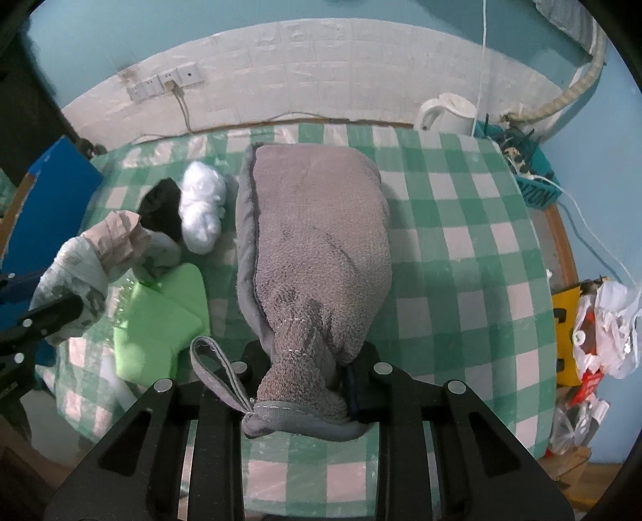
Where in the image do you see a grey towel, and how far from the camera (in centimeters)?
(316, 240), 10.9 centimeters

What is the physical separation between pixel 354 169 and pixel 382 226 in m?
0.05

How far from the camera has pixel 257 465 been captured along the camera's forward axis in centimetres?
14.1

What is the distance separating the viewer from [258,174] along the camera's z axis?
149mm

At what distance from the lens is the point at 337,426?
65mm

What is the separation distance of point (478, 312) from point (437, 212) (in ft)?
0.36

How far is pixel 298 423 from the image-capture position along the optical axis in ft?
0.20

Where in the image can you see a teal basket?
[539,194]

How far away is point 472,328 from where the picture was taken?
0.18m

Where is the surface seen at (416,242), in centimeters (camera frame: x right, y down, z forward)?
(10.2, -1.7, 22.3)

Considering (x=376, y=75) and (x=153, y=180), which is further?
(x=376, y=75)

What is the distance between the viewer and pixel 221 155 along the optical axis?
0.27 meters

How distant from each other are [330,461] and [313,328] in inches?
5.62

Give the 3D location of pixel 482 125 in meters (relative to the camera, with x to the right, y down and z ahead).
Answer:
(0.583, -0.455, 0.593)

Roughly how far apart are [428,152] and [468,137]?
0.248ft

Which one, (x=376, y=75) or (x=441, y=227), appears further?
(x=376, y=75)

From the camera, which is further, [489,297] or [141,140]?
[141,140]

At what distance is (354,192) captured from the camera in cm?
13.4

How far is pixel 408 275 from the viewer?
0.696ft
